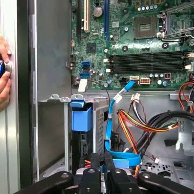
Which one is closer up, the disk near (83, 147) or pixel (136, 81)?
disk near (83, 147)
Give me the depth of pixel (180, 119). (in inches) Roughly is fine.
10
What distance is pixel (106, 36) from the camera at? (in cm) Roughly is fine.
33
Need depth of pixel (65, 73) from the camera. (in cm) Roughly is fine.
34
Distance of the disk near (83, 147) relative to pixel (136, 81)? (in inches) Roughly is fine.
7
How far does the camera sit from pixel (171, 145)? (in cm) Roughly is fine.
32
